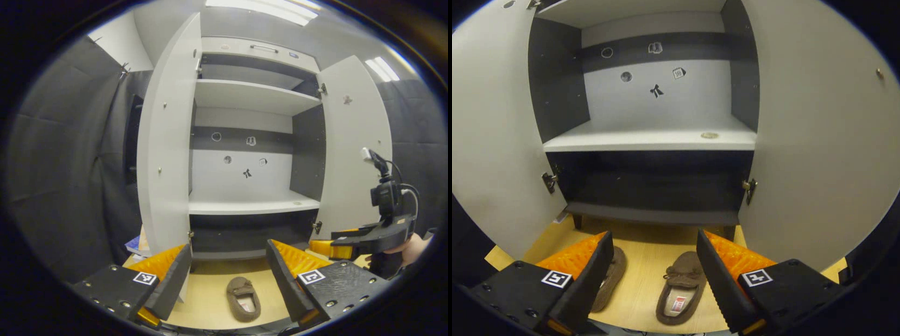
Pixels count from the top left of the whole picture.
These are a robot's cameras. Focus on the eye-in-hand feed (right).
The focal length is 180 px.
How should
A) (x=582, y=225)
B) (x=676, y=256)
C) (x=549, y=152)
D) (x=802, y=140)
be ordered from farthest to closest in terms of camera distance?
(x=582, y=225) → (x=676, y=256) → (x=549, y=152) → (x=802, y=140)

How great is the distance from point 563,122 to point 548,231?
16.36 inches

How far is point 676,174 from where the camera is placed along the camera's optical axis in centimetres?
55.3

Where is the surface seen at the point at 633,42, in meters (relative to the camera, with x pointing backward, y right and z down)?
(-0.404, -0.118, -0.456)

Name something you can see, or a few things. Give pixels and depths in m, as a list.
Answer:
- floor [646,288]: 0.308 m

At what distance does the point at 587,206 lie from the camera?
0.408 metres

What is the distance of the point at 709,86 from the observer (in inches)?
19.01

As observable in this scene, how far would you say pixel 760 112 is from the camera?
265mm

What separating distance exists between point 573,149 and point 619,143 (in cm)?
10.9

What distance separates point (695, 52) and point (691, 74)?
0.088 metres

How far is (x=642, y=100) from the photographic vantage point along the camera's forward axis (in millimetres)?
517

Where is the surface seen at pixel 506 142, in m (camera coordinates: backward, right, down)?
(-0.211, -0.327, -0.054)

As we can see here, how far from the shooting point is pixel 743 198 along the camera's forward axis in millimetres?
383

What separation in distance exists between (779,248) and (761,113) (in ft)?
0.812

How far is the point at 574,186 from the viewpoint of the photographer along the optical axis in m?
0.446

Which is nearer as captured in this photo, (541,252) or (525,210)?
(525,210)

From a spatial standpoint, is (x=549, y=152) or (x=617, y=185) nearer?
(x=549, y=152)

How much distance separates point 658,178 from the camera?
20.88 inches
